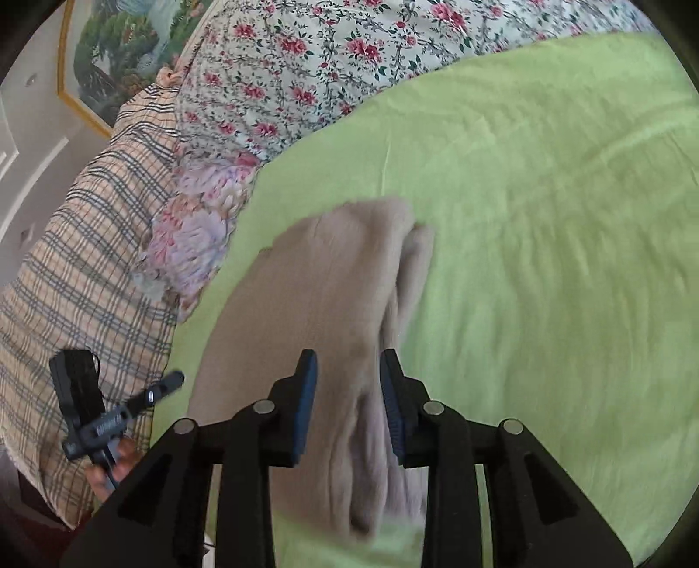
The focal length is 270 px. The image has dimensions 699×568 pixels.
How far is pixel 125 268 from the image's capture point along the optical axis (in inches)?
20.55

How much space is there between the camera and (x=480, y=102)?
24.0cm

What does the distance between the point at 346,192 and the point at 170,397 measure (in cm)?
49.9

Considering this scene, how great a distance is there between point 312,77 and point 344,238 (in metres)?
0.34

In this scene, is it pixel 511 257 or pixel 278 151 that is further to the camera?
pixel 278 151

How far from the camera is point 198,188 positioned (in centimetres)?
57.9

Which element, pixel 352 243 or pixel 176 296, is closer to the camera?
pixel 352 243

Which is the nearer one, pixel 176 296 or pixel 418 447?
pixel 418 447

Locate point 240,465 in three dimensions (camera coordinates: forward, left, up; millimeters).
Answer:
(54, 27, -45)

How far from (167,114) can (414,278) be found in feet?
2.72

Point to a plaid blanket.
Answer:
(77, 263)

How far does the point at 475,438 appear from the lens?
0.07 metres

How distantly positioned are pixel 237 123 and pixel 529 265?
62.8 centimetres

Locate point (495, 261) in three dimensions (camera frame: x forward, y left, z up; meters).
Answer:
(0.185, -0.115, 0.020)

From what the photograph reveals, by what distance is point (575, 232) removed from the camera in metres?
0.14

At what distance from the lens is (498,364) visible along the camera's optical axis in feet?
0.48

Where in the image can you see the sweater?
(315, 296)

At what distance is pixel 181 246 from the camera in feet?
1.83

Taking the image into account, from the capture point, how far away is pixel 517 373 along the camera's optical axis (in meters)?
0.13

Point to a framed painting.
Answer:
(113, 57)
